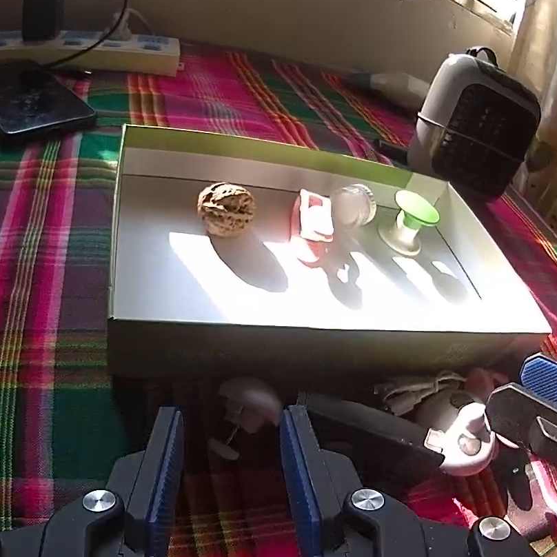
(1) Does dragging the black phone rightward take it away from the middle of the image?
Solution: no
(2) If you nudge a selection box from the walnut to the black phone on this image using arrow keys, do you press left or right?
Solution: left
